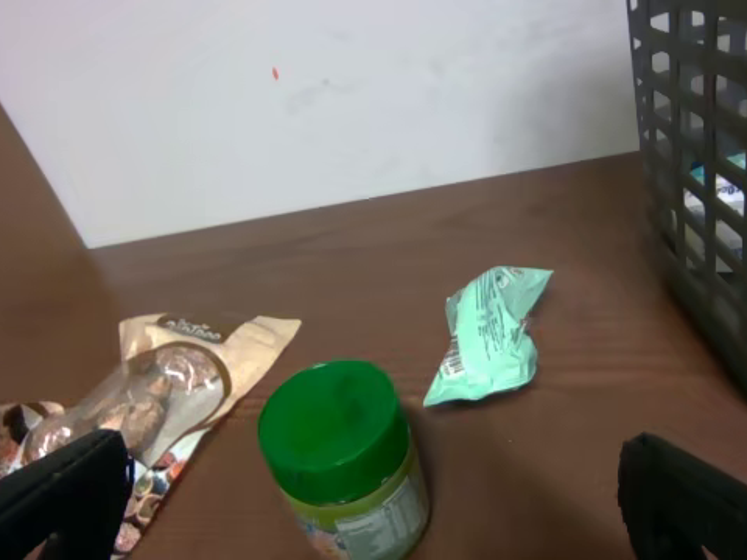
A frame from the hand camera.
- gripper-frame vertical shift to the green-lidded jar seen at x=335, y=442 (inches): down 3
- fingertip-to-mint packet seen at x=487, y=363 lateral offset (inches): right 3
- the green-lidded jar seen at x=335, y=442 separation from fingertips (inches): 5
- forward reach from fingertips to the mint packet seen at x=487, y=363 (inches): 7
